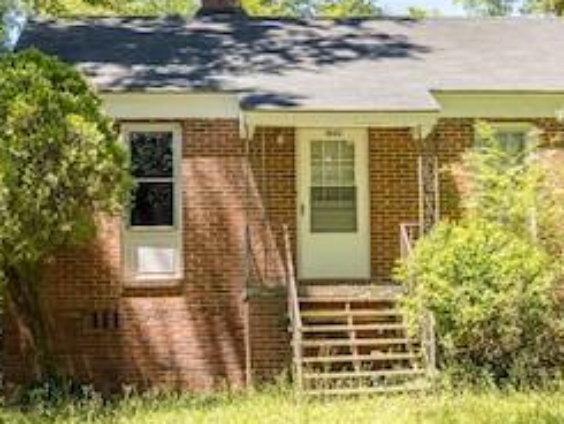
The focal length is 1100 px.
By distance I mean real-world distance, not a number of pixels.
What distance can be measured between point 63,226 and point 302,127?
4052 mm

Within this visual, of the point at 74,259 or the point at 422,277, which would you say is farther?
the point at 74,259

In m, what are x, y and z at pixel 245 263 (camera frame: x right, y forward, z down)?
(-0.50, 15.02, 0.70)

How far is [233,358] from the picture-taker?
1512 cm

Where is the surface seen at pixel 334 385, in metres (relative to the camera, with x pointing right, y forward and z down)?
(0.64, 13.24, 2.09)

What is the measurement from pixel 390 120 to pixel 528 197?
212 cm

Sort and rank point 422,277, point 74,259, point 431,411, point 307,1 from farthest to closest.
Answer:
point 307,1 > point 74,259 > point 422,277 > point 431,411

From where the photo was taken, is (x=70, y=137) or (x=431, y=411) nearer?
(x=431, y=411)

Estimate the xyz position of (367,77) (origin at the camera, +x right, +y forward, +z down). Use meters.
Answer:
(1.26, 16.09, -1.98)

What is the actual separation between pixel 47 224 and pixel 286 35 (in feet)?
21.3

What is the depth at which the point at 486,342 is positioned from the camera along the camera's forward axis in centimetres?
1255

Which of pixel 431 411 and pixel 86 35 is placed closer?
pixel 431 411

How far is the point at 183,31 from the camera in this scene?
18231 millimetres

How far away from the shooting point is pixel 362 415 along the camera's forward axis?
1085 cm

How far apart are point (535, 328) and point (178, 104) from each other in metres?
5.89

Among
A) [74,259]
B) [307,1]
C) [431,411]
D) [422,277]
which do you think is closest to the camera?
[431,411]

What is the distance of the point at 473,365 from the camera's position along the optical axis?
41.4 feet

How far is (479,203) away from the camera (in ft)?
48.0

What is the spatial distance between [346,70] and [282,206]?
238 cm

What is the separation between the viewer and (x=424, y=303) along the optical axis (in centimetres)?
1275

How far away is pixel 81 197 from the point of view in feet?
44.4

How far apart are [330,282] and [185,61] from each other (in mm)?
3983

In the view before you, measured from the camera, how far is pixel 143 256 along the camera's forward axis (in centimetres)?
1539
